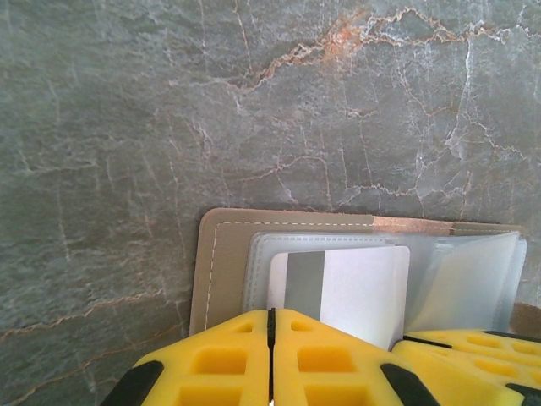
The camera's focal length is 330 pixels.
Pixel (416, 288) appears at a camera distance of 5in.
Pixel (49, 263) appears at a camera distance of 3in.
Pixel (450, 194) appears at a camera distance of 5in.
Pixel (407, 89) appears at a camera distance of 4in.
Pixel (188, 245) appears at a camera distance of 3in.
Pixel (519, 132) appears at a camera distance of 6in.
